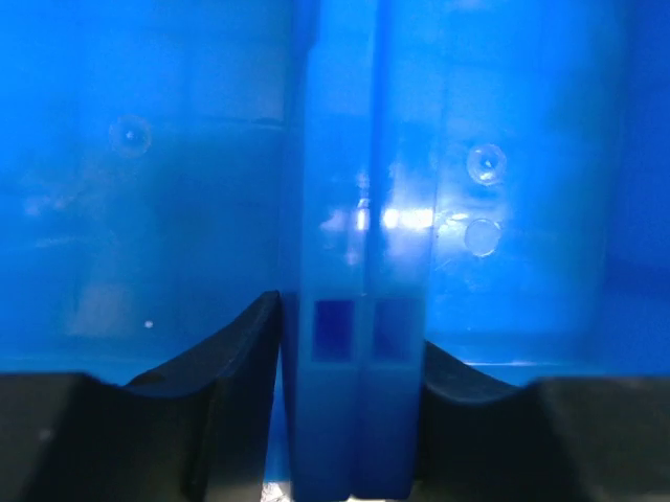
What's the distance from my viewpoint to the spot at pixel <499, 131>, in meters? Approx. 0.182 m
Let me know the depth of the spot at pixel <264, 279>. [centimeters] Approx. 17.5 cm
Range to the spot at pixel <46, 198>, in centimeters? Approx. 16.3 cm
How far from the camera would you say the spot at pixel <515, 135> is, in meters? Approx. 0.183 m
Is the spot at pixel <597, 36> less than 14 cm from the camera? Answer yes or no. No
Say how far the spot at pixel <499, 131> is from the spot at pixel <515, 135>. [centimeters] Approx. 0.8 cm
